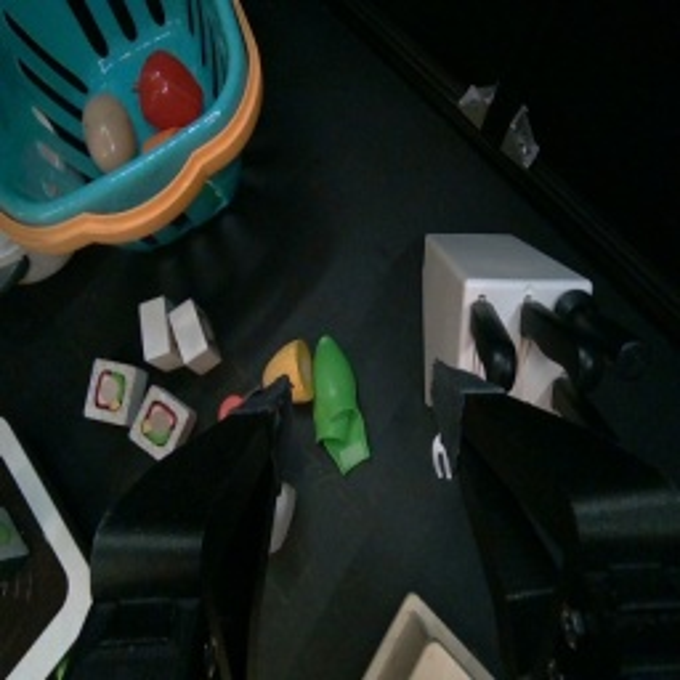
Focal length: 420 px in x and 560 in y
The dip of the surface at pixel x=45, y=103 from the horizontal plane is 76°.
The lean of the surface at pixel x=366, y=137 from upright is 90°.
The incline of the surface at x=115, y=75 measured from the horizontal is 3°.
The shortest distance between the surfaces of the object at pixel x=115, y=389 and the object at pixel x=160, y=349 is 12 mm.
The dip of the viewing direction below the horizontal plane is 74°.
